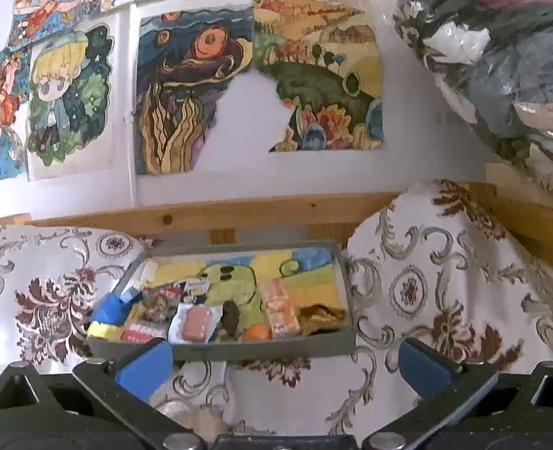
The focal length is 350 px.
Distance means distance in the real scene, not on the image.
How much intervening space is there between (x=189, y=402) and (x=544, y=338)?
15.20 inches

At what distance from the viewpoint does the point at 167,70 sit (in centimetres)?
68.5

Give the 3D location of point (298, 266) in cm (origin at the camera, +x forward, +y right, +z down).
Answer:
(58.8, 3.7, 6.9)

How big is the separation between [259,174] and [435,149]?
389 mm

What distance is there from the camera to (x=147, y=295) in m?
0.504

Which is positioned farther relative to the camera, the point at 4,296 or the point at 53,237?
the point at 53,237

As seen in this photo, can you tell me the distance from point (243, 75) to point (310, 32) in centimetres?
17.2

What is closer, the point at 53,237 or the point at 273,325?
the point at 273,325

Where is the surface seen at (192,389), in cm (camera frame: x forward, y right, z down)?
(36.9, -10.0, 18.9)

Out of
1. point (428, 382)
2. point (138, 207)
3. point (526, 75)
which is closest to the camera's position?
point (428, 382)

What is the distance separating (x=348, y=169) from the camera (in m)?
0.719

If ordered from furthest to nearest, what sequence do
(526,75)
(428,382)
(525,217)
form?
(525,217), (526,75), (428,382)

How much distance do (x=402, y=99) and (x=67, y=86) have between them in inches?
30.23

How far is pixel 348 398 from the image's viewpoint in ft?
1.157

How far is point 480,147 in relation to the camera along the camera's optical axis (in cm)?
69.6

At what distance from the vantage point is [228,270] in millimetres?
599

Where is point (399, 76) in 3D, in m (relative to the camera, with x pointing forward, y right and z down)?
(0.681, 0.261, -0.326)

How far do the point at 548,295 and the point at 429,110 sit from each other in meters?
0.497

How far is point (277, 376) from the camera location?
0.382 meters

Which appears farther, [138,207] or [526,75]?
[138,207]

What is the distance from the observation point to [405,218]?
1.727 feet

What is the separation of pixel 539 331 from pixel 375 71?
60.3 centimetres

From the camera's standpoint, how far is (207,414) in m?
0.330
